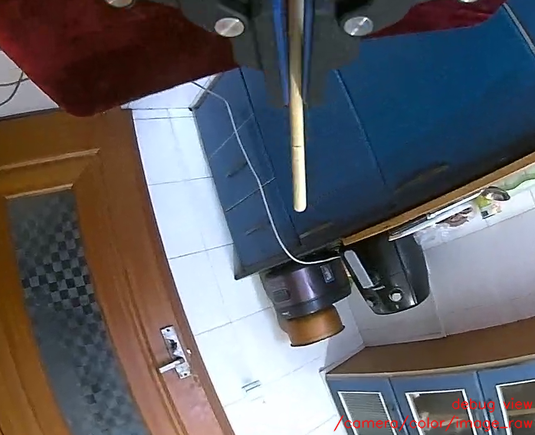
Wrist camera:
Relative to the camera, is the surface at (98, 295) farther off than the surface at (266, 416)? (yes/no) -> No.
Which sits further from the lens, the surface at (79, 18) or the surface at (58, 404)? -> The surface at (58, 404).
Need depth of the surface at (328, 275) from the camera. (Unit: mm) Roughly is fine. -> 1342mm.
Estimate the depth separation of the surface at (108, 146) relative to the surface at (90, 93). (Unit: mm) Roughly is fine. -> 910mm.
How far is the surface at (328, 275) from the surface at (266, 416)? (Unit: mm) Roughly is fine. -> 635mm.
